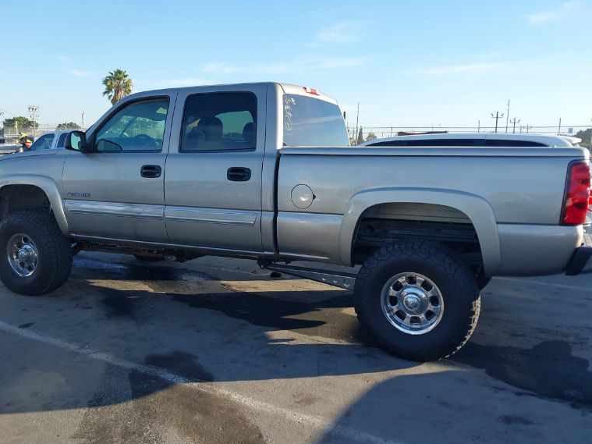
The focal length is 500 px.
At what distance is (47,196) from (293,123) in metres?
2.81

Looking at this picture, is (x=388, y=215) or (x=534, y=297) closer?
(x=388, y=215)

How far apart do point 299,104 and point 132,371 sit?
2837 mm

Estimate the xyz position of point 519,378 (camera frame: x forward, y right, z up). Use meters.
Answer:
(3.69, 1.62, -1.13)

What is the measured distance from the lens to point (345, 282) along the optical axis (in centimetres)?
425

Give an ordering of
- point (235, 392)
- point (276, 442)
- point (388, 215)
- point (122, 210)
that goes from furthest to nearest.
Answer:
point (122, 210) > point (388, 215) > point (235, 392) > point (276, 442)

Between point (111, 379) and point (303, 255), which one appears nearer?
point (111, 379)

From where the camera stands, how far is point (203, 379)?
3559 millimetres

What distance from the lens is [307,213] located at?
13.5ft

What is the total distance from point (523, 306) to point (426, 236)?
1.94m

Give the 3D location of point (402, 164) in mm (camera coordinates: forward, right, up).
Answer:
(3785, 798, 435)

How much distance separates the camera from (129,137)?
16.5 ft

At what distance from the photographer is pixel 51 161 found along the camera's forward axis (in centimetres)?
527

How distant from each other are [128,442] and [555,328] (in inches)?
154

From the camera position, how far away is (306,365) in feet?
12.6

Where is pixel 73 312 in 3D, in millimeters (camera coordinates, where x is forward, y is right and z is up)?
(4908, -2174, -884)

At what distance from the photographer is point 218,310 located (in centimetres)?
509

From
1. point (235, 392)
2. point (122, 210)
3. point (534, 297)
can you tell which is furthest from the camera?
point (534, 297)

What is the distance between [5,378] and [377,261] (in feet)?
9.30

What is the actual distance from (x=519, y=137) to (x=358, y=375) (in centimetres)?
533

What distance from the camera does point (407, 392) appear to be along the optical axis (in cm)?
342

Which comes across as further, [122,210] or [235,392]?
[122,210]

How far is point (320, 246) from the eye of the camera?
4150 millimetres
